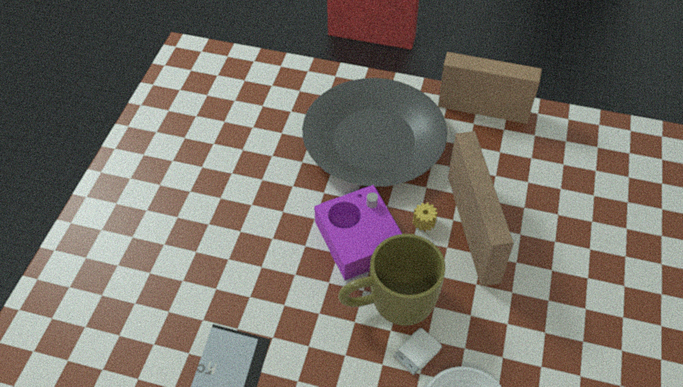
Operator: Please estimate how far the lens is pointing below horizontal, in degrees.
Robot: 53 degrees.
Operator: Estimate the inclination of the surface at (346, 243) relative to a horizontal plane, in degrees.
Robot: 0 degrees.
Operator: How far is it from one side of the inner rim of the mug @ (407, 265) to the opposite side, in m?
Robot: 0.069 m.
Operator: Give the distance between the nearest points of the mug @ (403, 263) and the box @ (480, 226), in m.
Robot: 0.048 m.
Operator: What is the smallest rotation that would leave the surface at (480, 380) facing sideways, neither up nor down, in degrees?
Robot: 38 degrees.
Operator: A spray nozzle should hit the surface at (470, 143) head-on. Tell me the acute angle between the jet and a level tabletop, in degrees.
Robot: 90 degrees.
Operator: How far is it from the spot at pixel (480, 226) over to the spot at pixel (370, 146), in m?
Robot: 0.206 m.
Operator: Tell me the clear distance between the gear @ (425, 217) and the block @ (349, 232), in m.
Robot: 0.029 m.
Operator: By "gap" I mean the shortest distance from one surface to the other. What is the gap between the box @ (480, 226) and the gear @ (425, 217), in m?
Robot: 0.029 m.
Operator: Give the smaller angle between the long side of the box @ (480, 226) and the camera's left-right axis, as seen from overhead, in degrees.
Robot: 82 degrees.
